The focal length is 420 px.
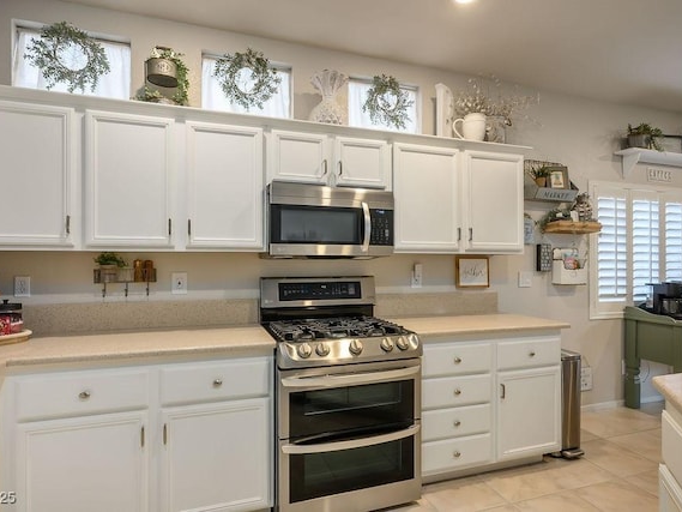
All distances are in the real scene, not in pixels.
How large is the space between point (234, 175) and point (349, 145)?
2.41 feet

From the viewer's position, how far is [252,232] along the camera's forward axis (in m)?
2.37

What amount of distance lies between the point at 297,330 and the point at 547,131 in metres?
2.80

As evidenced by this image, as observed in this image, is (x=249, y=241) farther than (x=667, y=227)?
No

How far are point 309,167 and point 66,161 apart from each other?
1.26 metres

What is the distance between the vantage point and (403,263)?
307 cm

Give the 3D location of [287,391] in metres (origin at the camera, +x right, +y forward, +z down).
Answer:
(-0.27, 2.03, 0.66)

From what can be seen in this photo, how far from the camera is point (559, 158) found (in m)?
3.62

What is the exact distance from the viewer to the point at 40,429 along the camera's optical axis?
5.68ft

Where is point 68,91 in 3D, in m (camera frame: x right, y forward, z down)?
(-1.43, 2.14, -0.86)

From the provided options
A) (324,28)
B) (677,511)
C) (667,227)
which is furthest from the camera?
(667,227)

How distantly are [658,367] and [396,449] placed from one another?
3.29 m

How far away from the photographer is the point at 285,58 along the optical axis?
9.14 feet

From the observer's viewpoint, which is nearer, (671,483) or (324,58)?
(671,483)

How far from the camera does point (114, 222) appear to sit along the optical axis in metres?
2.12

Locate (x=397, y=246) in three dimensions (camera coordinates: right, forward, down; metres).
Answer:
(0.36, 2.68, -0.06)

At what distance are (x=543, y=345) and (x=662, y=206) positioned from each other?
2.42 meters

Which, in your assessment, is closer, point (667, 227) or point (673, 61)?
point (673, 61)

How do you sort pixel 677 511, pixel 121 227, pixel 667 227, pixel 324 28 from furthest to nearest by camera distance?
pixel 667 227 → pixel 324 28 → pixel 121 227 → pixel 677 511

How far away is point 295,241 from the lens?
7.85 ft

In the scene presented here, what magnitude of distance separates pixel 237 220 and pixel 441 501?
1.96 metres

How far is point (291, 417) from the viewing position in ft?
6.70

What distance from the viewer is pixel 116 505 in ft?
6.05
